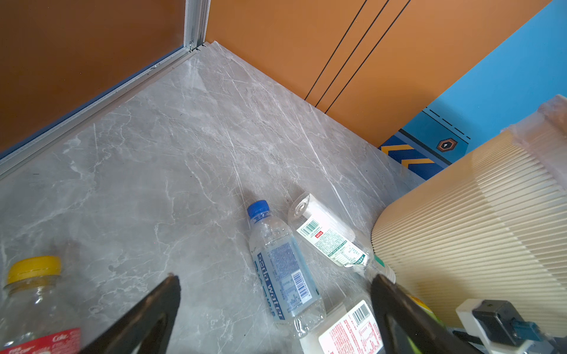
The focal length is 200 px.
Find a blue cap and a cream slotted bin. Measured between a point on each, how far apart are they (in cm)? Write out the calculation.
Blue cap: at (258, 207), depth: about 28.9 cm
Cream slotted bin: at (471, 237), depth: about 26.3 cm
Difference across the image: about 28.7 cm
Depth difference = 28.9 - 26.3 = 2.6 cm
Total distance = sqrt(difference across the image^2 + depth difference^2) = sqrt(28.7^2 + 2.6^2) = 28.8 cm
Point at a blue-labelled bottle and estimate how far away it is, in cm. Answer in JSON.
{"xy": [294, 299], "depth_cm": 23.2}
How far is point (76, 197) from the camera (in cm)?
23.9
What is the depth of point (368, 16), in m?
0.43
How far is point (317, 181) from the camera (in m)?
0.43
